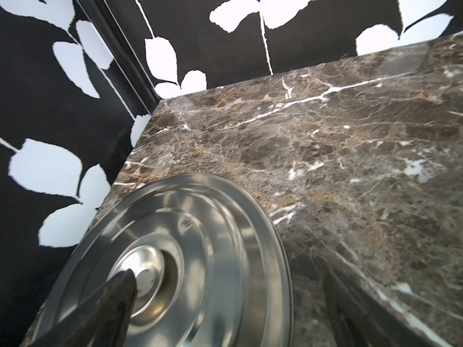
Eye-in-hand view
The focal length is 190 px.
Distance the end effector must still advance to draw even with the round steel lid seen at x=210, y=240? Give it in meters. 0.088 meters or so.
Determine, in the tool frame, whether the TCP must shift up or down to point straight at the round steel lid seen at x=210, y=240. Go down.
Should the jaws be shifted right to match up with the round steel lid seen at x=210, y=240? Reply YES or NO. NO
